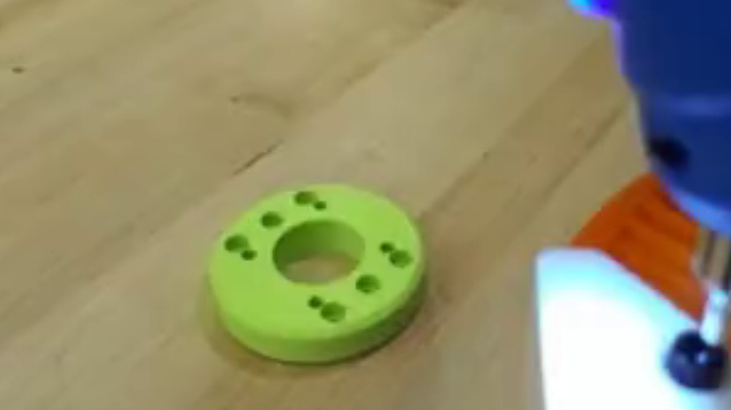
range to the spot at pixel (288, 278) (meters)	0.393
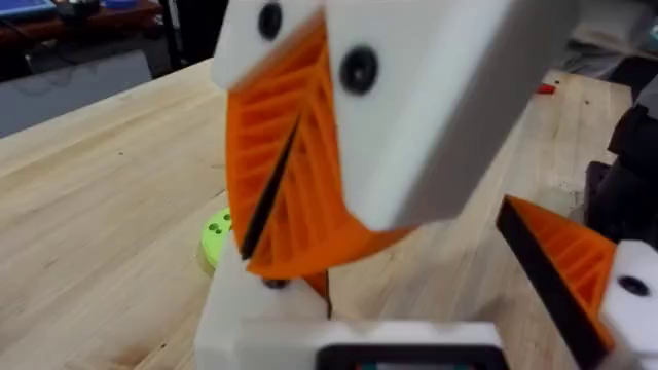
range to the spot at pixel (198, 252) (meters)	0.372
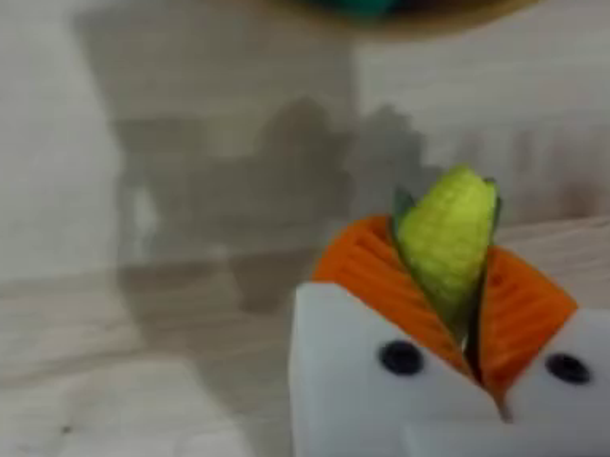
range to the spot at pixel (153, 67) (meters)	0.199
